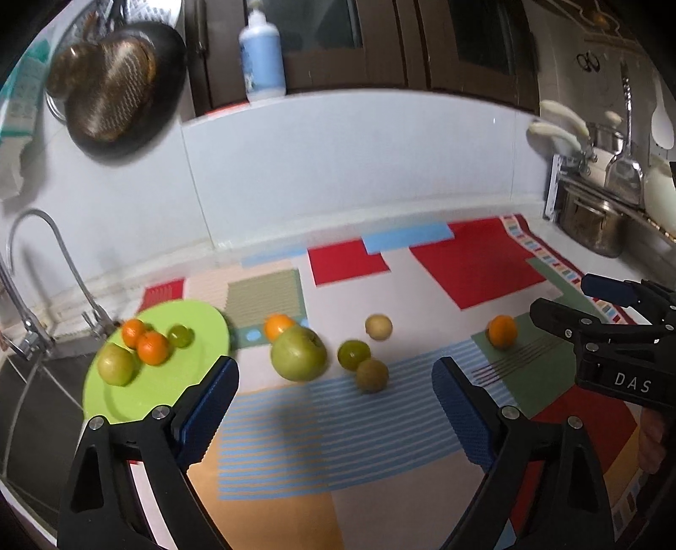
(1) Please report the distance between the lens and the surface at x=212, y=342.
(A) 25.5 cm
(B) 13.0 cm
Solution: (A)
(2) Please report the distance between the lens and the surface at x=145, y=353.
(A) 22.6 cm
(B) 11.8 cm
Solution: (A)
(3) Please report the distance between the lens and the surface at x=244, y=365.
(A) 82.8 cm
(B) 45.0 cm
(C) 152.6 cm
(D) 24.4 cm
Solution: (D)
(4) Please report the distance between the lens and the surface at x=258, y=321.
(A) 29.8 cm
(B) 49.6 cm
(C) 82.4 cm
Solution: (A)
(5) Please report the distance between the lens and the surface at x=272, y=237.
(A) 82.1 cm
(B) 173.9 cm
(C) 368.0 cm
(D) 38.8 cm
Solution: (D)
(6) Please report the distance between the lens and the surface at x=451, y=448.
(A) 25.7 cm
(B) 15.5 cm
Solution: (B)
